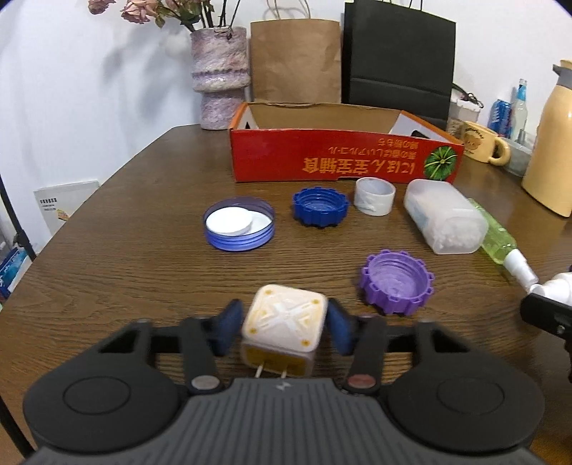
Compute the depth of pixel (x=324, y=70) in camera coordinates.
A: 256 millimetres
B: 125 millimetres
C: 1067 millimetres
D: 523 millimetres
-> D
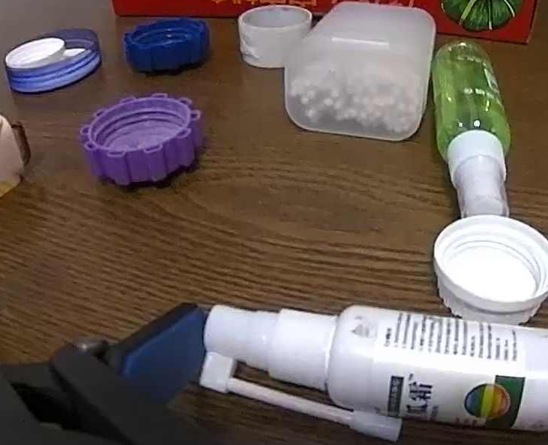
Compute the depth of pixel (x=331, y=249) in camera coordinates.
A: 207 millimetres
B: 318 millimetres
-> A
